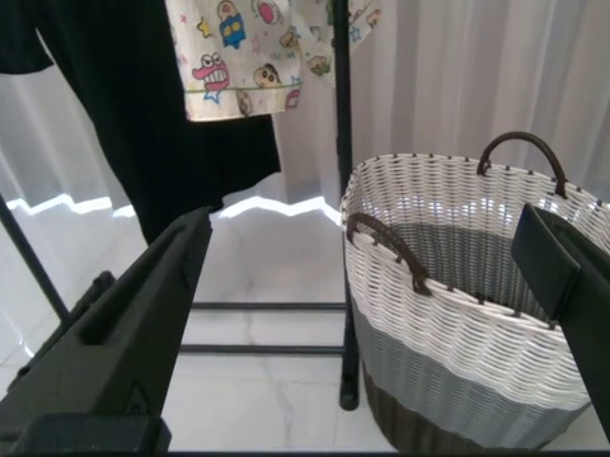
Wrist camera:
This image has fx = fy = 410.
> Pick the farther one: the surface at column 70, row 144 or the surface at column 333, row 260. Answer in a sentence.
Comparing the surface at column 333, row 260 and the surface at column 70, row 144, the more distant object is the surface at column 70, row 144.
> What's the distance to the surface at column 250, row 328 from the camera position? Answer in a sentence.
The picture puts the surface at column 250, row 328 at a depth of 1.041 metres.
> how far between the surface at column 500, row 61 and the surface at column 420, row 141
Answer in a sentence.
Going straight from the surface at column 500, row 61 to the surface at column 420, row 141 covers 0.311 metres.
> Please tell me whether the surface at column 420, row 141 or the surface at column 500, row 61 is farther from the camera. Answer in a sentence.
Of the pair the surface at column 420, row 141 and the surface at column 500, row 61, the one farther out is the surface at column 420, row 141.
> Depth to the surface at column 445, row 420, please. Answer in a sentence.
The camera is separated from the surface at column 445, row 420 by 0.612 metres.
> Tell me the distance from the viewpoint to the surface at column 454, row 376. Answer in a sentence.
From where the picture was taken, the surface at column 454, row 376 is about 0.540 metres away.
